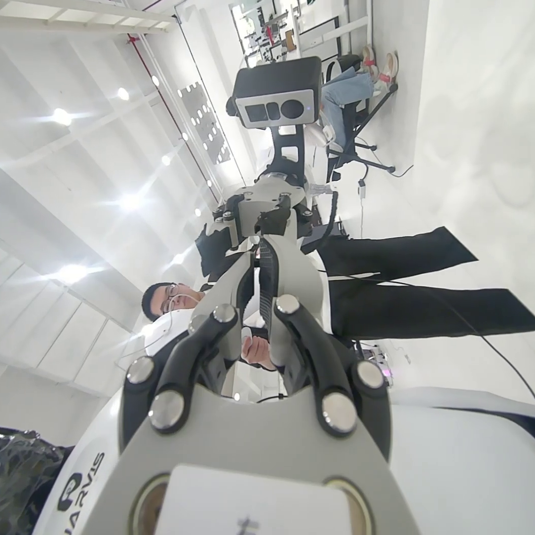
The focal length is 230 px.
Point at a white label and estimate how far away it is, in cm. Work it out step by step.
Position in the image: (205, 500)
Edges: (164, 499), (346, 499)
Apparent size = 346 - 164 = 182 px
Actual size ≈ 3.7 cm
Distance from the camera = focal length · actual size / apparent size = 230 · 3.7 / 182 = 4.7 cm
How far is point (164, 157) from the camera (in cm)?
559.8
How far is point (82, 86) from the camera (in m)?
4.262
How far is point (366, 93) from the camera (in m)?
1.808
